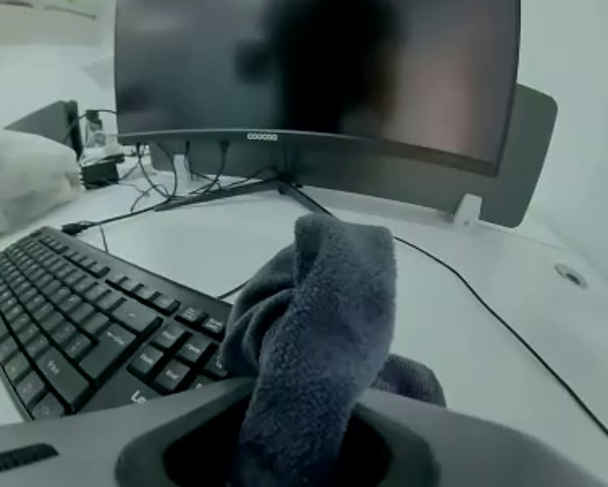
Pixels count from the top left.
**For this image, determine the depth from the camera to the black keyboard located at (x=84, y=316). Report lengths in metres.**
0.119 m

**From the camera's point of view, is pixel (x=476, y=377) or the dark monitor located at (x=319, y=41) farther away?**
the dark monitor located at (x=319, y=41)

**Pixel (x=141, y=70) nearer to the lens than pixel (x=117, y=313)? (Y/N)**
N

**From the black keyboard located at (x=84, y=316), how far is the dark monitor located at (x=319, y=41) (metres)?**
0.335 m

